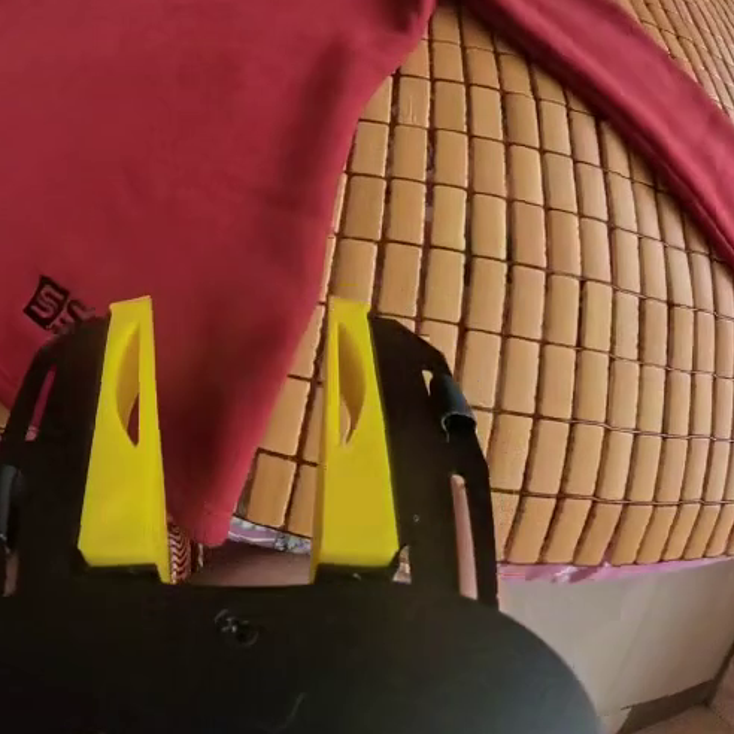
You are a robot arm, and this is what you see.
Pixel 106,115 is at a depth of 186 millimetres.
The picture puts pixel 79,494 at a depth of 61 millimetres.
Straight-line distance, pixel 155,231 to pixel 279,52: 137 millimetres.
